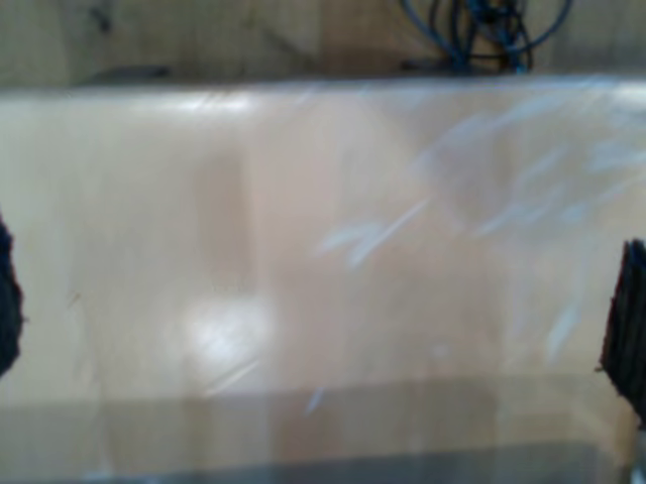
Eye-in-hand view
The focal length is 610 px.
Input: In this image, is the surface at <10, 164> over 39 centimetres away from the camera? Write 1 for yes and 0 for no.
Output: 0
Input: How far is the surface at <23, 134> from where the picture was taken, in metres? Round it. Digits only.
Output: 0.22
